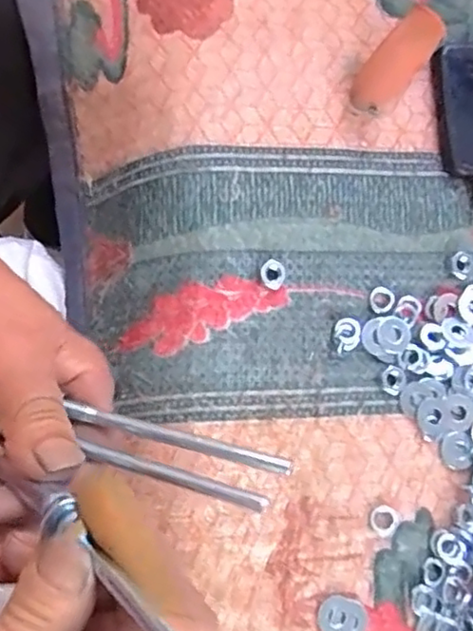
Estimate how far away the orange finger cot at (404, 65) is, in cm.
34.7
